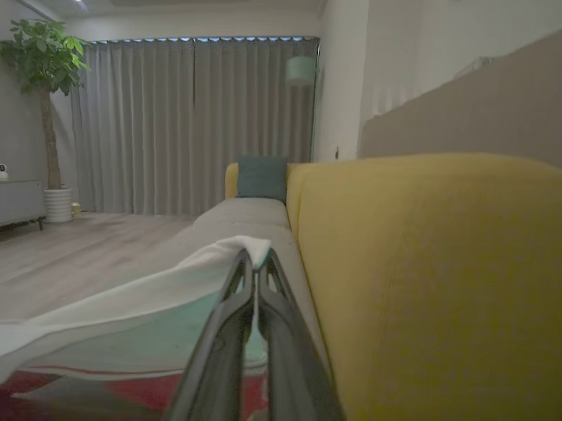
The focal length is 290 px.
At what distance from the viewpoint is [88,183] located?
3.547m

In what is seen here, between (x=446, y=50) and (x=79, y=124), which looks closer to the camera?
(x=446, y=50)

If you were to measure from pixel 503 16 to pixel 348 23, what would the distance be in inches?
48.59

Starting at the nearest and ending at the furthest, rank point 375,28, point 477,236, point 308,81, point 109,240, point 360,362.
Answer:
point 477,236 < point 360,362 < point 375,28 < point 109,240 < point 308,81

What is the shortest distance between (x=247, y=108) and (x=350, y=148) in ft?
6.597

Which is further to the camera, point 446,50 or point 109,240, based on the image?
point 109,240

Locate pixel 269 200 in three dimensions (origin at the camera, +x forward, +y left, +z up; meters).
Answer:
(2.468, 0.101, 0.080)

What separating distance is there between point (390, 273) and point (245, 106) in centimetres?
342.1

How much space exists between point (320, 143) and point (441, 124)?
2162 millimetres

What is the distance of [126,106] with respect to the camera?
3.404 m

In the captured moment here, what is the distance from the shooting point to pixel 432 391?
37.3 centimetres

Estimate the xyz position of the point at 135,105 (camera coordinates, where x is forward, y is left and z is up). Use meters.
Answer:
(3.408, 1.747, 1.265)

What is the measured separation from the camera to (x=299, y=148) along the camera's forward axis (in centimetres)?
358.4

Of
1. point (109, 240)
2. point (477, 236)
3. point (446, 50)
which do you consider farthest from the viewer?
point (109, 240)

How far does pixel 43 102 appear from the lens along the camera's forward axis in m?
2.789

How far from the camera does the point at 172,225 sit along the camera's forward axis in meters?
3.024

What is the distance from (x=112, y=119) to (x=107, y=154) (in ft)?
1.412

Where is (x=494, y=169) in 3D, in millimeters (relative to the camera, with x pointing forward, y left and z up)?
(376, -260, 50)

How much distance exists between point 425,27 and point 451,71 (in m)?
0.401

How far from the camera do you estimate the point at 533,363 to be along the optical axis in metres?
0.367

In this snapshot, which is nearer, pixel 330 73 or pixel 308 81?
pixel 330 73

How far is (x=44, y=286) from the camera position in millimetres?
1395

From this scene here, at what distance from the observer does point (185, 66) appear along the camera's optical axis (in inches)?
132.87
